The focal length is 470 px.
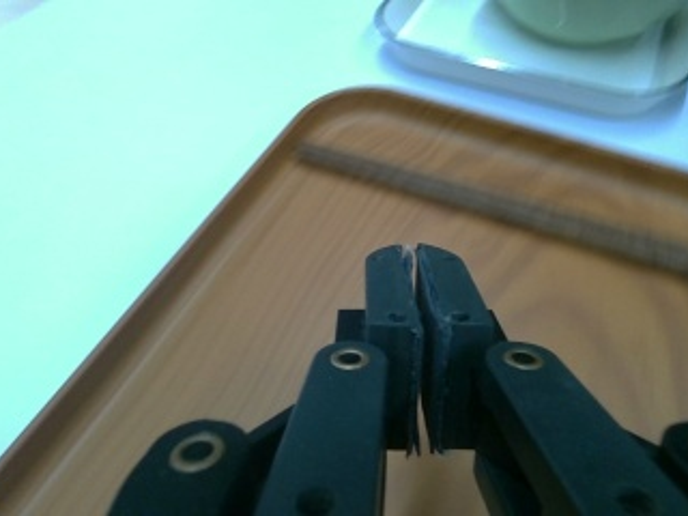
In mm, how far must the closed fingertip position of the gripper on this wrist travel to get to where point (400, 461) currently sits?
55

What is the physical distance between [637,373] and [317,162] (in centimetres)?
14.2

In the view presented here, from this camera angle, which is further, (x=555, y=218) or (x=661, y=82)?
(x=661, y=82)

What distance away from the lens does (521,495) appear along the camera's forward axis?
60 mm

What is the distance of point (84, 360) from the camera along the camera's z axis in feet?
0.50

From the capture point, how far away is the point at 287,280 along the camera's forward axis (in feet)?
0.57

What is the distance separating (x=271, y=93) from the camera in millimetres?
235

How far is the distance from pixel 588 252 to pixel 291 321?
109mm

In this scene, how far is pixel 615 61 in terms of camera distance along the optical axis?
0.725 feet

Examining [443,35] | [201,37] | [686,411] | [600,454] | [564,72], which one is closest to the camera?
[600,454]

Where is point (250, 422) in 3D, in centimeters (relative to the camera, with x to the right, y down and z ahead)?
(-2.9, 5.1, 14.5)

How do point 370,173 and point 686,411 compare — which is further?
point 370,173

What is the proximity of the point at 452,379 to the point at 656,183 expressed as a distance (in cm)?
15.3

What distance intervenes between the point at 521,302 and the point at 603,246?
0.04 metres

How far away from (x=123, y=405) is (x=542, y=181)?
0.17 meters

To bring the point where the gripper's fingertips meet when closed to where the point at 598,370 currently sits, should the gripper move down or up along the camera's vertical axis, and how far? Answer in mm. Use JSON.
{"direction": "down", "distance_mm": 28}

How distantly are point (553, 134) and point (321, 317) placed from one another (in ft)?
0.39

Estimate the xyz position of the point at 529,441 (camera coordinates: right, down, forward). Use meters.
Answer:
(0.021, 0.021, 0.052)

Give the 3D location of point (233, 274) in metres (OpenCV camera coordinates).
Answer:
(-0.041, 0.006, 0.177)

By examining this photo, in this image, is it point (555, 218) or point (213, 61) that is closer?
point (555, 218)

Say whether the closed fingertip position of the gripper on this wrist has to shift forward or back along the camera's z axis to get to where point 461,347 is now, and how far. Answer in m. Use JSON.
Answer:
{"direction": "back", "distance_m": 0.043}

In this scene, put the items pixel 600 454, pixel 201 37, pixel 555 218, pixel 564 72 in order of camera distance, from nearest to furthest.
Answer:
pixel 600 454 → pixel 555 218 → pixel 564 72 → pixel 201 37

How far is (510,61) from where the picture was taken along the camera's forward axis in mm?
230

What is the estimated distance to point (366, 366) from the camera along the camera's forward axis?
0.06m

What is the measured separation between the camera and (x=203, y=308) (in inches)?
6.68

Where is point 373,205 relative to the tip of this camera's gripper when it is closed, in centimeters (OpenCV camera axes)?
(-0.2, -2.9, 7.5)

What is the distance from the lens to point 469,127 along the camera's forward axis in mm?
199
